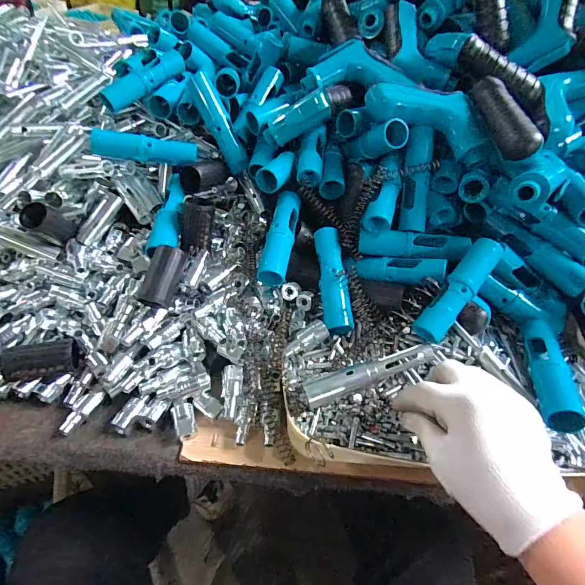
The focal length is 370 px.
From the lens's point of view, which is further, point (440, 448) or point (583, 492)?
point (583, 492)

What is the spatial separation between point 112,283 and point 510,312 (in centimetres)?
45.2

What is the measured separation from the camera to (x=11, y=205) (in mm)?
469

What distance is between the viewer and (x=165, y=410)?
1.241 ft

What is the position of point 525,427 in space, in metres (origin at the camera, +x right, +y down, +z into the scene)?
(0.168, 0.097, 0.267)

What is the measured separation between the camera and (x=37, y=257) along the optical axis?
44.7 centimetres

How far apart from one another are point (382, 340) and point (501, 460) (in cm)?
16.5

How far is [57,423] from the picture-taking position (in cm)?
37.3

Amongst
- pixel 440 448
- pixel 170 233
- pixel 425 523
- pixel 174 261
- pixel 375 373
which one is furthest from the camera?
pixel 425 523

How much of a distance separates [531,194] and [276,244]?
0.256 metres

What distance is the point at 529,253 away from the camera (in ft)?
1.390

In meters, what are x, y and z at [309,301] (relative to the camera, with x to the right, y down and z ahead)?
(0.020, 0.010, 0.430)

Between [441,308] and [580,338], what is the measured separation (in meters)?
0.191

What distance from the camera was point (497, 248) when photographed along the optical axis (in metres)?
0.386

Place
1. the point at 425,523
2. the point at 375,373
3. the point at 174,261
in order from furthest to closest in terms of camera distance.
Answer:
the point at 425,523, the point at 174,261, the point at 375,373

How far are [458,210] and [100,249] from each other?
1.479 ft

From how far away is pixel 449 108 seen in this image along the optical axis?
41.6 cm

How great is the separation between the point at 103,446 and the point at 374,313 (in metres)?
0.306

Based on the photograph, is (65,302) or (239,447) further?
(65,302)

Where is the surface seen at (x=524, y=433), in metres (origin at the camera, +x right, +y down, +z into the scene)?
(0.164, 0.100, 0.264)

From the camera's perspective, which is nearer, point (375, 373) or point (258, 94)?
point (375, 373)

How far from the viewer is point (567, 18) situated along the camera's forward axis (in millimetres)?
473

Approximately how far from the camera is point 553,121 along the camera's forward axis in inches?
16.62
